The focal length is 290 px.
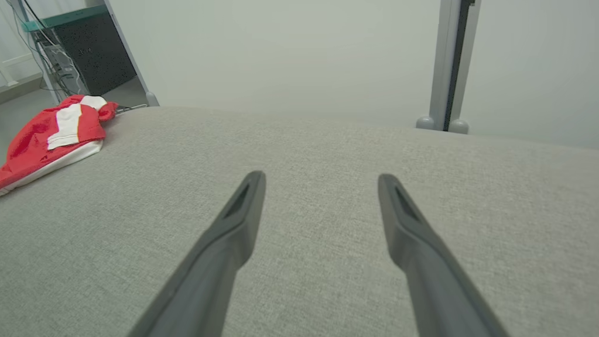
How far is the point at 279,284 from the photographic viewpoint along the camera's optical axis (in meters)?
0.203

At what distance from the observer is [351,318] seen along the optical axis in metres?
0.174

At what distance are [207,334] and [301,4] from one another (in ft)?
2.244

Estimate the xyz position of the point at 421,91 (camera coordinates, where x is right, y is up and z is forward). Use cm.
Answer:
(26.2, 16.7, 59.4)

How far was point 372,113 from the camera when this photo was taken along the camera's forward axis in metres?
0.681

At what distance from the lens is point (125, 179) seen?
1.162ft

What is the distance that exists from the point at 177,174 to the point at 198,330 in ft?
1.018

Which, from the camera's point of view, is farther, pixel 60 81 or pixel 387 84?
pixel 60 81

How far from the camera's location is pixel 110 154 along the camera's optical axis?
42.3 cm

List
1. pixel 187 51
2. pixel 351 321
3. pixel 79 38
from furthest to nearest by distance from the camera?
pixel 79 38 → pixel 187 51 → pixel 351 321

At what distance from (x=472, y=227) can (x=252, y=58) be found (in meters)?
0.702

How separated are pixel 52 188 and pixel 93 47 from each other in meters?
2.086

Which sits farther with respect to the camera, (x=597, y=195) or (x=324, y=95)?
(x=324, y=95)

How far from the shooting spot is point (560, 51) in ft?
1.416

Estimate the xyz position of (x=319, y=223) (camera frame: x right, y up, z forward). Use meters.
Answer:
(0.017, -0.046, 0.240)

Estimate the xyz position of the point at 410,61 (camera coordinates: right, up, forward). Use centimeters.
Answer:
(23.0, 22.3, 56.9)

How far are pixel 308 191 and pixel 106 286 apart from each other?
0.180 meters

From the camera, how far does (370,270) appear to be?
0.197 meters

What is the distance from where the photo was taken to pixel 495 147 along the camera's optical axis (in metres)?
0.304

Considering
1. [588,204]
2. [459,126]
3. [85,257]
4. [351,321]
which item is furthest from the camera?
[459,126]

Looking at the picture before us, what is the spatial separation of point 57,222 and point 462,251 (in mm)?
387

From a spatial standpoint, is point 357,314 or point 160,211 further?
point 160,211

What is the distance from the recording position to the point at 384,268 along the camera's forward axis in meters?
0.196
